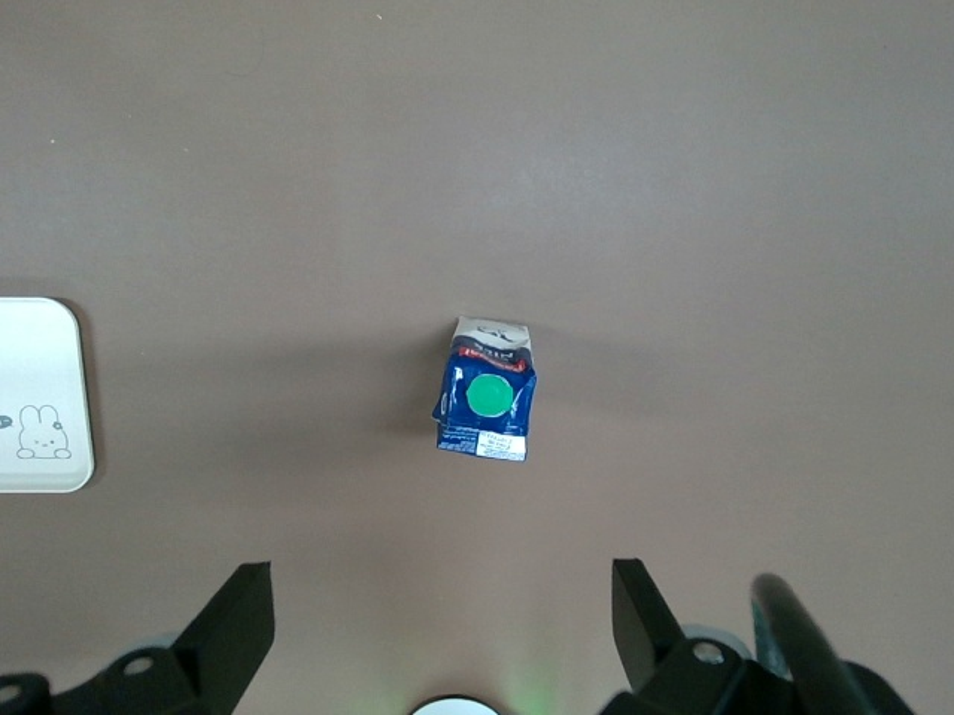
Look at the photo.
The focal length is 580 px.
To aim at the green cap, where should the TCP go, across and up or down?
Right by 0.019 m and up by 0.003 m.
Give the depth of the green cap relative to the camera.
0.433 m.
